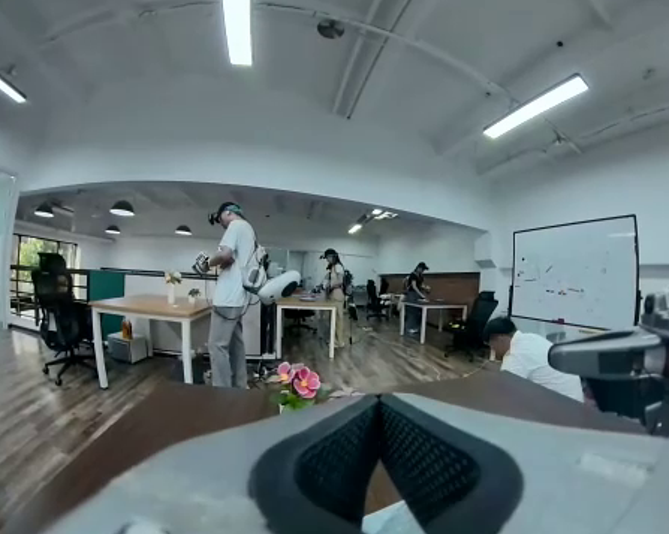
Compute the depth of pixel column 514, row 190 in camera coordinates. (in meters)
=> It's roughly 2.805 meters from the lens.
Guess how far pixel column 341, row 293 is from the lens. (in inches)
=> Somewhere near 130.3 inches.
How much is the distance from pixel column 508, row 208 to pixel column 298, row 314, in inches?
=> Estimated: 159.4 inches.
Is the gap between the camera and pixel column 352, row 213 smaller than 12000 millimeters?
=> Yes
